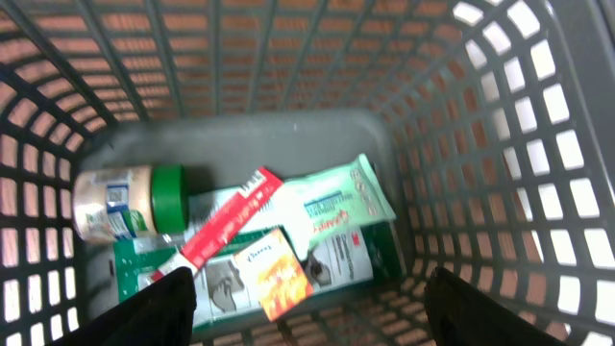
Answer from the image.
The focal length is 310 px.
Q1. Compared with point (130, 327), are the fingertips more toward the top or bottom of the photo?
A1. Top.

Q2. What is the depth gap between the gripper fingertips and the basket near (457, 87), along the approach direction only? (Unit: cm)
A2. 23.7 cm.

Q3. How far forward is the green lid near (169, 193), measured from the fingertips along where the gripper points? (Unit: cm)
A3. 16.3 cm.

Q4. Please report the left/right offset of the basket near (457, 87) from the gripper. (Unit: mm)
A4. Right 144 mm.

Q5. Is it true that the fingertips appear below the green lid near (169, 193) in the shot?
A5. Yes.

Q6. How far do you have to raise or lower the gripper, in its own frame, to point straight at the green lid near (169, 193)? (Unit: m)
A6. Down 0.062 m.

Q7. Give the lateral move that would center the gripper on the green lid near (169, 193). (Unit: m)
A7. Left 0.121 m.

